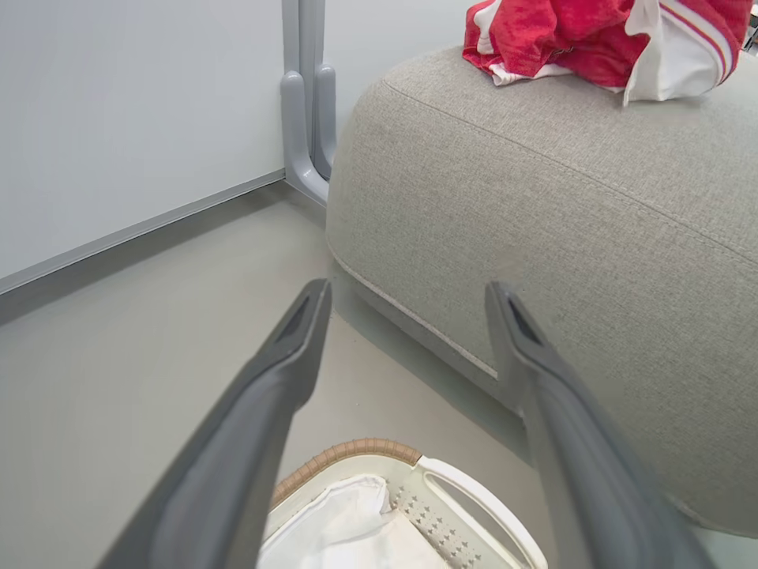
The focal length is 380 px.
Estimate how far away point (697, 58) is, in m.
0.309
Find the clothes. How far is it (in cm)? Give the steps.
Location: (563, 35)
Endpoints: (462, 53), (741, 53)
Span in the image = 741 - 462 = 279 px
Physical span ≈ 24.0 cm
Depth = focal length · physical span / span in the image = 380 · 24.0 / 279 = 32.7 cm
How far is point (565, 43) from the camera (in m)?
0.333
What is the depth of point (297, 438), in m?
0.428
